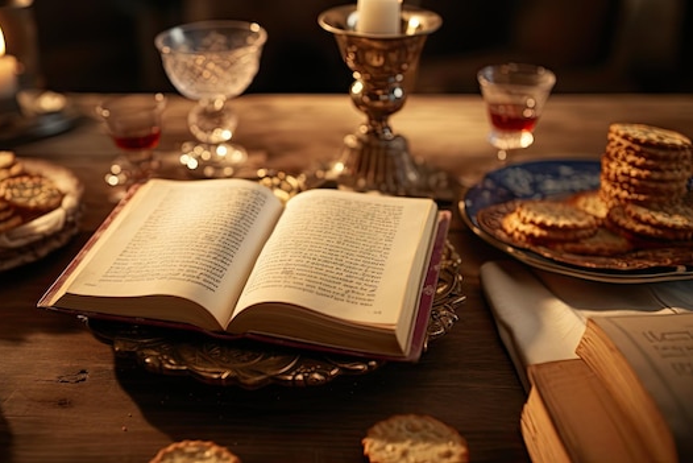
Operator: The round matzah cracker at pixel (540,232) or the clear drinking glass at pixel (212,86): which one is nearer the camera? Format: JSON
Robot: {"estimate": "round matzah cracker"}
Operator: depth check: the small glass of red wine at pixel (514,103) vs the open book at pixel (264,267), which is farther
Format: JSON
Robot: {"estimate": "small glass of red wine"}
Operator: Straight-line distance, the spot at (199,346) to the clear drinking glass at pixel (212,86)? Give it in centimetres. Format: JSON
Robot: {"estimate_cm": 37.2}
